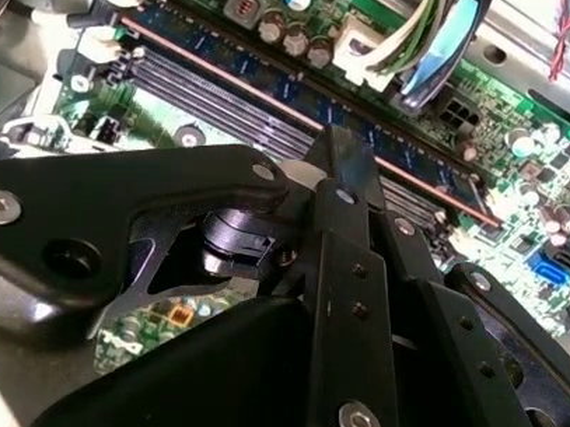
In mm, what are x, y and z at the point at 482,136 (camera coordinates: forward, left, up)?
(205, -75, 29)

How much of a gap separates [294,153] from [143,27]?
0.07 metres

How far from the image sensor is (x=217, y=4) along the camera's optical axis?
18.4 cm

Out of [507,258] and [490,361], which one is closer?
[490,361]

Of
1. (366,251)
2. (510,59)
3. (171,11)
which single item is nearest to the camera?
(366,251)

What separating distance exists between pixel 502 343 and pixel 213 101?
0.433 ft

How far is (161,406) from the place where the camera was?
0.06 metres

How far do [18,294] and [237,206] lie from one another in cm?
4.5

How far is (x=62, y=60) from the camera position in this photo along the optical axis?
20.7 centimetres

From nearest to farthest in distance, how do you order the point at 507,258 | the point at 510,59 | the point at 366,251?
the point at 366,251, the point at 510,59, the point at 507,258

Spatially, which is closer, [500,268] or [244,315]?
[244,315]

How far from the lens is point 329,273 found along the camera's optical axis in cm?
8.8

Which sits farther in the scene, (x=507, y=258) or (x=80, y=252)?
(x=507, y=258)

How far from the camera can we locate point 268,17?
176mm

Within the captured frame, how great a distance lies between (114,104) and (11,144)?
0.04 metres

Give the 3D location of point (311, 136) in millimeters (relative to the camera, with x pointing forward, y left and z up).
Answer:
(204, -10, 29)

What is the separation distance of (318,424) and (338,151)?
0.303ft

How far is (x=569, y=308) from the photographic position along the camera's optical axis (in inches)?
9.79

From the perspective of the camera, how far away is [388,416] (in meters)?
0.07

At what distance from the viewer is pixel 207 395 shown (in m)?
0.07

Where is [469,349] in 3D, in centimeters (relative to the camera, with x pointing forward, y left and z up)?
(8.3, -2.8, -2.1)

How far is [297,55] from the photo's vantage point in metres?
0.18
